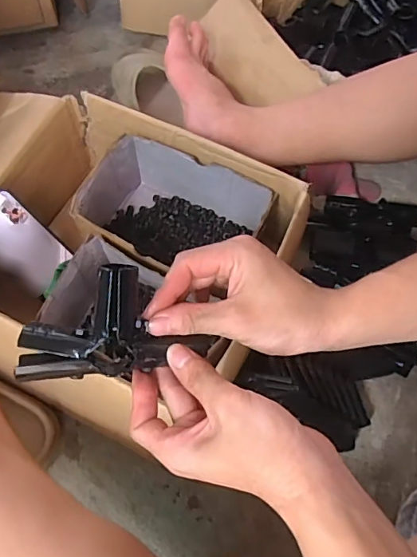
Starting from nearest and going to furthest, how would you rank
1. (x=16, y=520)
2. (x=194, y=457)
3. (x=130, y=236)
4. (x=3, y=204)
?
1. (x=194, y=457)
2. (x=16, y=520)
3. (x=3, y=204)
4. (x=130, y=236)

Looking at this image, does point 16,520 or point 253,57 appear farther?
point 253,57

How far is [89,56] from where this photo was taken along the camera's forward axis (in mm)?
822

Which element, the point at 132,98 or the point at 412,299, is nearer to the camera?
the point at 412,299

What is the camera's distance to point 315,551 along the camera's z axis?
0.269 m

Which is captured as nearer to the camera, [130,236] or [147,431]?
[147,431]

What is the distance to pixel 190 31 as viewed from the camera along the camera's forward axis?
0.664 metres

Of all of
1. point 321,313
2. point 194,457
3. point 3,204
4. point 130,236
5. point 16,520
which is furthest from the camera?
point 130,236

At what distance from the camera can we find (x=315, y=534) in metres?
0.269

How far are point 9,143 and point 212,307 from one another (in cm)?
36.9

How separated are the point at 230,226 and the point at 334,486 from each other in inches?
16.27

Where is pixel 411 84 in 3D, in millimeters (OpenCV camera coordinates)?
(217, -209, 511)

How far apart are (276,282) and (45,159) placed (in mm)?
391

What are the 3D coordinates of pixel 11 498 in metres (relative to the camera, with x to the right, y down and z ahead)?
(-0.159, 0.176, 0.383)

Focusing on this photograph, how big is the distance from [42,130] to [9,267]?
0.173 meters

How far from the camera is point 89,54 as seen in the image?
82.2 centimetres

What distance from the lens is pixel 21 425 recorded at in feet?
1.682

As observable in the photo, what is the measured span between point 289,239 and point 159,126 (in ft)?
0.708

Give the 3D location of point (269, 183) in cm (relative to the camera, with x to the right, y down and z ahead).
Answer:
(7.1, -11.4, 56.0)

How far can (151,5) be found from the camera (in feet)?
2.649

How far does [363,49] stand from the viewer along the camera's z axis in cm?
72.9

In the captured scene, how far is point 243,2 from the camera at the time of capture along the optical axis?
0.680m

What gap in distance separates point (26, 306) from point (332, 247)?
0.394 metres
